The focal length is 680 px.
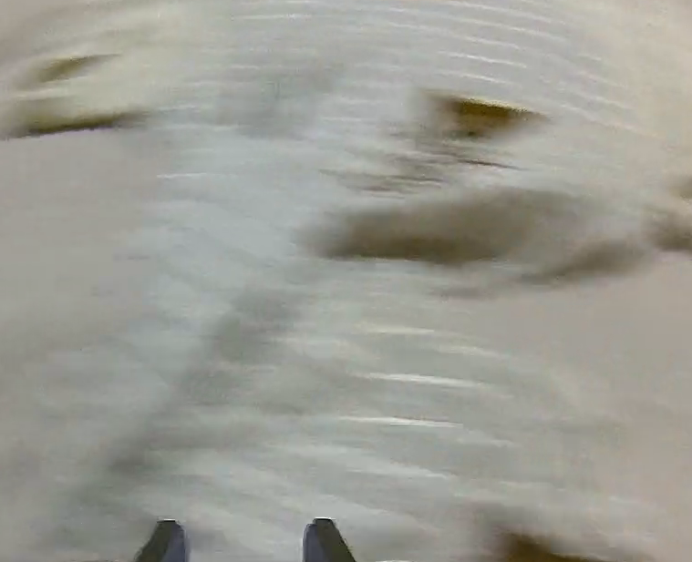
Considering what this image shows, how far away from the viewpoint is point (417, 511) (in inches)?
8.96

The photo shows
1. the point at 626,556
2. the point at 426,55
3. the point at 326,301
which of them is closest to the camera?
the point at 626,556

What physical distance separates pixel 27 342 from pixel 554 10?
1.213 ft

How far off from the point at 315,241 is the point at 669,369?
6.44 inches

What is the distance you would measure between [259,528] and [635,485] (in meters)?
0.14

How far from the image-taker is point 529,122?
0.35 meters

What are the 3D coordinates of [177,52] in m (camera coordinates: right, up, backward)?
(-0.101, 0.147, -0.403)

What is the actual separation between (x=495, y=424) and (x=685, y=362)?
0.09m

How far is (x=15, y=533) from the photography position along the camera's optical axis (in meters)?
0.23

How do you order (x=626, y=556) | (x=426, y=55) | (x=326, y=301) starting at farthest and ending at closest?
1. (x=426, y=55)
2. (x=326, y=301)
3. (x=626, y=556)

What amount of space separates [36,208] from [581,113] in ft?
0.97

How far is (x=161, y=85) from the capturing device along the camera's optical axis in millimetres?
384

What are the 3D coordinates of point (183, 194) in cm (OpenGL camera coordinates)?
(-7.8, 4.4, -32.7)

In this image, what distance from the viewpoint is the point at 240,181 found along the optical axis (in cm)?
33.0

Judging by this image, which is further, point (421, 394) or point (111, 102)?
point (111, 102)

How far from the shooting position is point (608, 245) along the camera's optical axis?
300mm

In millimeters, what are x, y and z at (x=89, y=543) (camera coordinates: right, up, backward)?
(-93, -95, -222)

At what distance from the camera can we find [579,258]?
295mm

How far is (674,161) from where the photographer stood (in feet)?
1.09

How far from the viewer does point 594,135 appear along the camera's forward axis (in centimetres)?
34.5

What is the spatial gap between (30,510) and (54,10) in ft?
1.26

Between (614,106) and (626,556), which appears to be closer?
(626,556)

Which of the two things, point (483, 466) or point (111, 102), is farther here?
point (111, 102)
